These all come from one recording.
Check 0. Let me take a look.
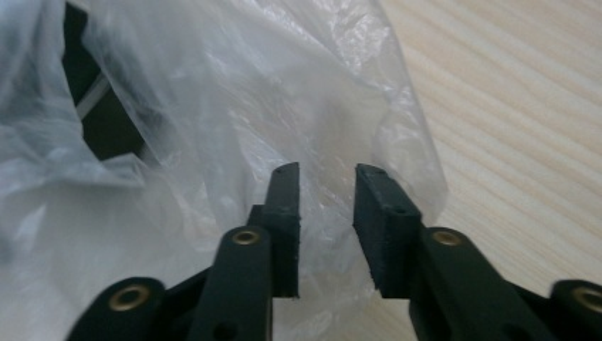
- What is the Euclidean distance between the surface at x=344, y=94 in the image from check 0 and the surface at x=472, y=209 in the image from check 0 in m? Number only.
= 0.074
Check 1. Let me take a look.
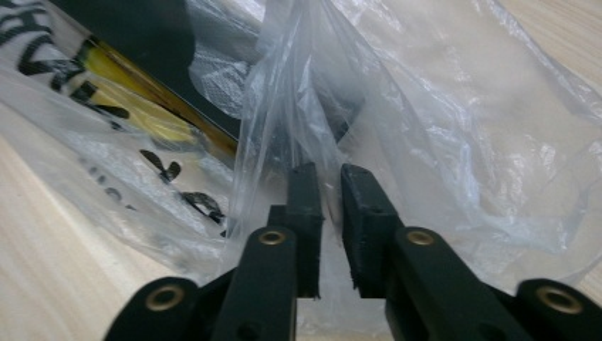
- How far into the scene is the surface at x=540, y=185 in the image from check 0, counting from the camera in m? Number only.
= 0.136
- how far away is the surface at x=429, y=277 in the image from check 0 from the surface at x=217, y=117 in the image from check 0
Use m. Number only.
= 0.100
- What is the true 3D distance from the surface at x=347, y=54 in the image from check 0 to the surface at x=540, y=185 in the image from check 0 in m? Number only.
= 0.103
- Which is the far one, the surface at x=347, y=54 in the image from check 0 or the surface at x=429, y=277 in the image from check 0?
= surface at x=347, y=54 in the image from check 0
